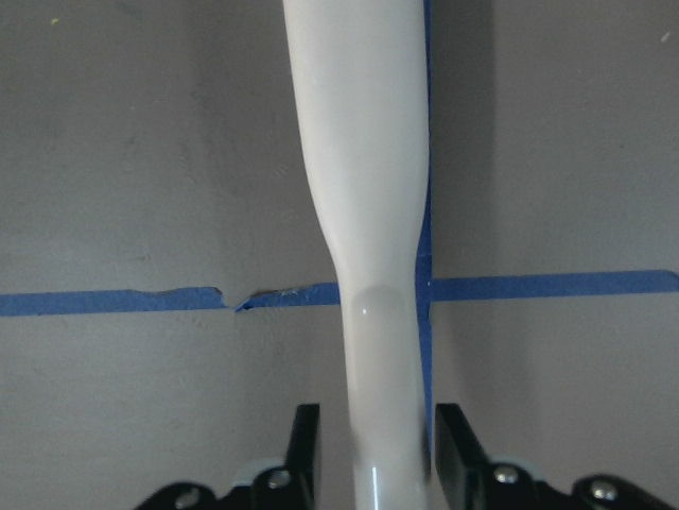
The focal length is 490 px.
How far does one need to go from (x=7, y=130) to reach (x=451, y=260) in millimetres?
186

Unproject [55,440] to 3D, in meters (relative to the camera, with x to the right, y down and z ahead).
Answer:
(-0.135, 0.087, 0.226)

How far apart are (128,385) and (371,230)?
14.4 cm

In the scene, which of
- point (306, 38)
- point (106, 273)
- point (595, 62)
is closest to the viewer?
point (306, 38)

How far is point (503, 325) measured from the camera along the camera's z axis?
0.686ft

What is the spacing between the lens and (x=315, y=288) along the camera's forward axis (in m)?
0.207

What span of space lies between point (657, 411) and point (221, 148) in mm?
220

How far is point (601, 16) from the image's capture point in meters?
0.180

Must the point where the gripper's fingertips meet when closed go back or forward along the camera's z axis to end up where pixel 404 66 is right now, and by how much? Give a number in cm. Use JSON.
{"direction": "back", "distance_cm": 2.0}

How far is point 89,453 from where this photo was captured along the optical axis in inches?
8.95

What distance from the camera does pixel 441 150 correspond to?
192 mm

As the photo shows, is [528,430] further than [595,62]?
Yes

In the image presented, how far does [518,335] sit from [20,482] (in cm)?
24.2

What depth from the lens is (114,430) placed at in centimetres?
22.4

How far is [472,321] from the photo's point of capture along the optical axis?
0.209m

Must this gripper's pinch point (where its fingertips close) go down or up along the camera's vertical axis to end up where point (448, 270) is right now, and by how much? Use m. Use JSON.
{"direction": "up", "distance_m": 0.052}

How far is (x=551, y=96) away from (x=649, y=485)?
18.3cm

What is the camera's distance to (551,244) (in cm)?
20.1

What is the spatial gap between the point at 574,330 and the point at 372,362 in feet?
0.361

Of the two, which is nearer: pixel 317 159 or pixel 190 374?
pixel 317 159

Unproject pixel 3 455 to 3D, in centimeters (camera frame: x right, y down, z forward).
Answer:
(-16.1, 9.6, 22.8)

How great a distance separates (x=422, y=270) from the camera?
203mm

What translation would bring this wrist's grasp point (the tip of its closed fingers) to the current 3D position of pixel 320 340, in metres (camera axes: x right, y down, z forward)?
(-0.022, -0.022, 0.053)

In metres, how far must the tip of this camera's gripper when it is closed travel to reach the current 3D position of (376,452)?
0.016

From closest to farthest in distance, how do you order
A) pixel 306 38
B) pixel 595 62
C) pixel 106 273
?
pixel 306 38 → pixel 595 62 → pixel 106 273

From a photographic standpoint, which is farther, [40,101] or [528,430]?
[528,430]

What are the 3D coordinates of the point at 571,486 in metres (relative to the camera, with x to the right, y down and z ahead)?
(0.105, 0.109, 0.227)
